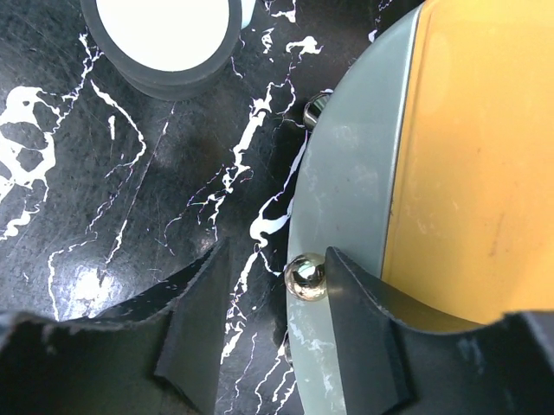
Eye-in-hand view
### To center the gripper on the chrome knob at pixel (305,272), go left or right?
right

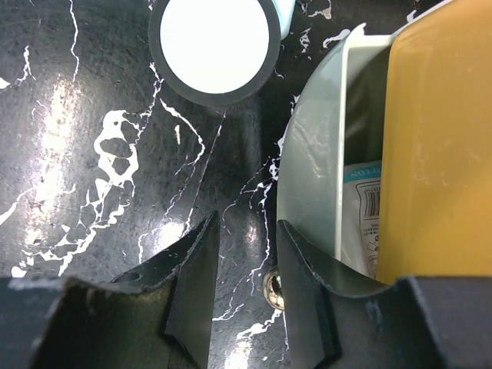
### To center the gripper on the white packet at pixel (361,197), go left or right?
right

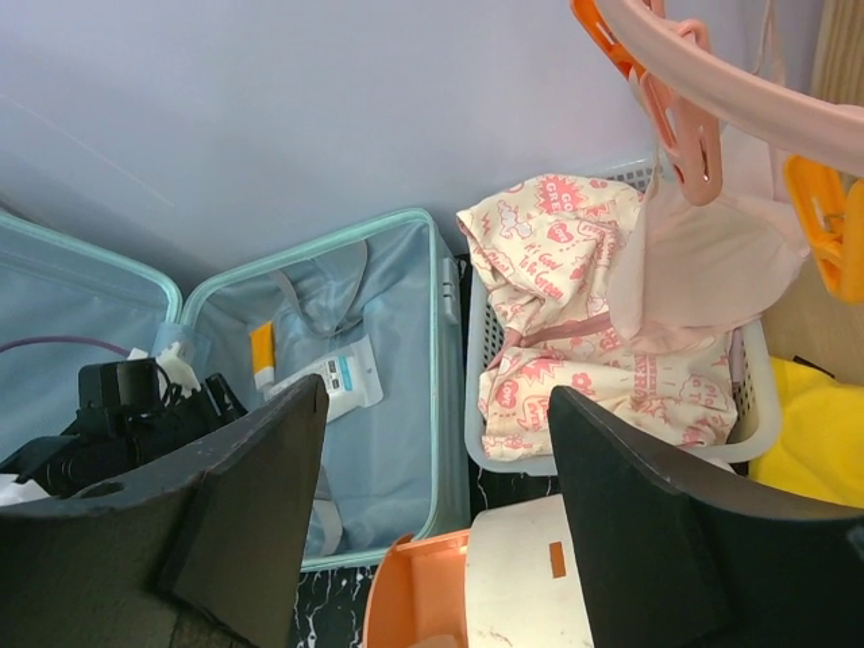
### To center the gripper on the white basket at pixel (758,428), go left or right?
right

